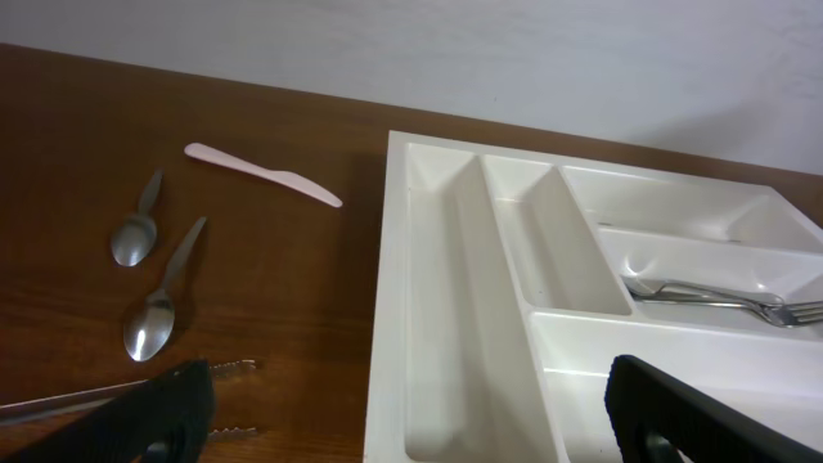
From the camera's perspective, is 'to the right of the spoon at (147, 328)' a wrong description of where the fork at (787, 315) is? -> No.
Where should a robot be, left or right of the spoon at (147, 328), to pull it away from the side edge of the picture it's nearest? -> Right.
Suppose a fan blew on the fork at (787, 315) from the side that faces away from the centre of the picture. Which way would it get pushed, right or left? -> Left.
